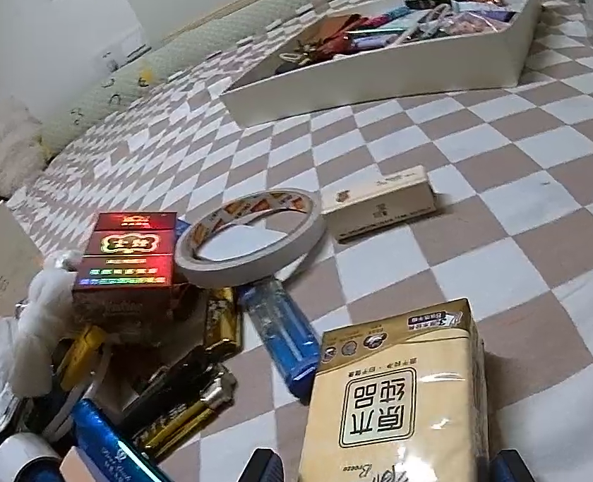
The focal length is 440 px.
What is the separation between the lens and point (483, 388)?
4.61 inches

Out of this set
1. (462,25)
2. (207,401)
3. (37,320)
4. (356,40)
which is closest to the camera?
(207,401)

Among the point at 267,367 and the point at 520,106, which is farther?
the point at 520,106

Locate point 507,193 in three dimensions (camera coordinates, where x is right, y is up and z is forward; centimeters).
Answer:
(10.3, 2.8, 20.0)

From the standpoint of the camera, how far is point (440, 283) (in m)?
0.174

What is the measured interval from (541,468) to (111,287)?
205mm

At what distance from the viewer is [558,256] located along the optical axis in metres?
0.155

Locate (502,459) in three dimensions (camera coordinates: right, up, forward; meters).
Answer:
(0.049, -0.052, 0.087)

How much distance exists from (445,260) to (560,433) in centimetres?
9.5

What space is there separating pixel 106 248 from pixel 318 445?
0.608 ft

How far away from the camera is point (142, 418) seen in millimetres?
188

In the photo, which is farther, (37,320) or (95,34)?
(95,34)

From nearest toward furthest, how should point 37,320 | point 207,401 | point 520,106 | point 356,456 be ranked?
point 356,456, point 207,401, point 37,320, point 520,106

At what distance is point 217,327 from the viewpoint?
0.213 meters

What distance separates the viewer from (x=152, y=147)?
614 mm

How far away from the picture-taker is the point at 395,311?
0.572 feet

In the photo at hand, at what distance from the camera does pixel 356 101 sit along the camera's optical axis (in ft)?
1.292

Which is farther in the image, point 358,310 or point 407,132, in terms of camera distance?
point 407,132

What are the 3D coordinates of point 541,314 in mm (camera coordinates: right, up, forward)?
(88, -24, 139)

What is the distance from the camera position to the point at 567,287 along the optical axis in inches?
5.55

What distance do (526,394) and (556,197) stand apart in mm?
108

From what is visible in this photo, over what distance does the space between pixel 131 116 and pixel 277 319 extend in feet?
3.121

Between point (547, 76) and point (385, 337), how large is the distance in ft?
0.955
